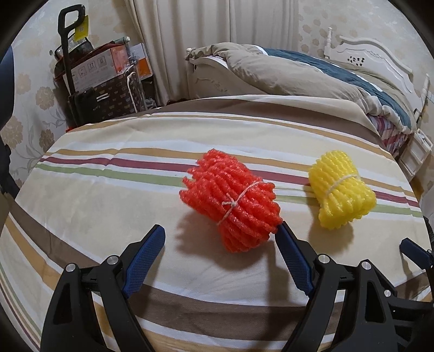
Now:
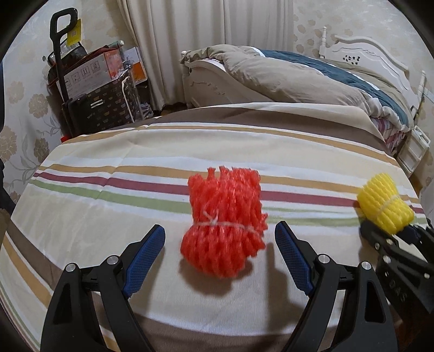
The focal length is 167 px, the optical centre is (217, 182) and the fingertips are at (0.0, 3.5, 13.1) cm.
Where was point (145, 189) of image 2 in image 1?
[144, 167]
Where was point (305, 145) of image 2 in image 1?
[294, 133]
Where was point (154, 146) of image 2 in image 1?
[154, 131]
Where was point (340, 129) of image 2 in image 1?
[332, 120]
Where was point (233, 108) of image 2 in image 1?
[227, 99]
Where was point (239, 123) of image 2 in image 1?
[233, 113]
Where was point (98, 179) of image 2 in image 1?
[102, 160]
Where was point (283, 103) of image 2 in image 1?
[275, 96]
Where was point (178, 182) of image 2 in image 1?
[174, 161]
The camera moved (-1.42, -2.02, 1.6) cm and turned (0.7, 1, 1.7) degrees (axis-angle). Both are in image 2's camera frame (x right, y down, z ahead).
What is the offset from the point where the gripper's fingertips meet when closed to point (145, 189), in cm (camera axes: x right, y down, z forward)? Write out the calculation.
Match in image 1: (144, 167)
Lens distortion: too large to triangulate
Estimated depth ≈ 16.3 cm
Right of the camera ≈ -7.6 cm
Down from the camera ≈ 0.8 cm
From the fingertips = (right, down, depth) − fingertips = (-7.6, 0.8, 16.3) − (0.0, 3.5, 13.1) = (-7.6, -2.7, 3.2) cm
Between the fingers? no
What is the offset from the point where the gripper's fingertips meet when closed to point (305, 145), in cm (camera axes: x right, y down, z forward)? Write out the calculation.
Match in image 1: (294, 133)
Lens distortion: too large to triangulate
Estimated depth ≈ 20.0 cm
Right of the camera ≈ 11.8 cm
Down from the camera ≈ -5.0 cm
From the fingertips = (right, down, depth) − fingertips = (11.8, -5.0, 20.0) − (0.0, 3.5, 13.1) = (11.8, -8.5, 6.9) cm
Between the fingers? no
